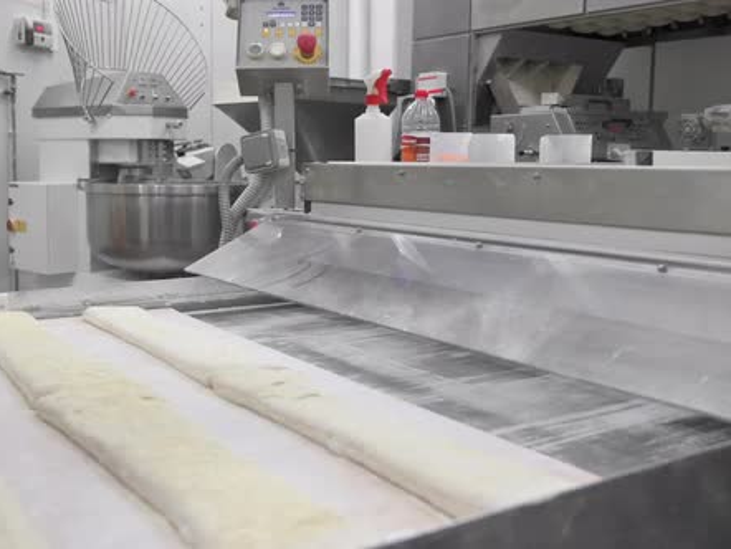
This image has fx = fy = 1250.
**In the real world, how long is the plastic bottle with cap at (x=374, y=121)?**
0.29 m

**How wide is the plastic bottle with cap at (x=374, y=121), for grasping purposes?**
0.11 m

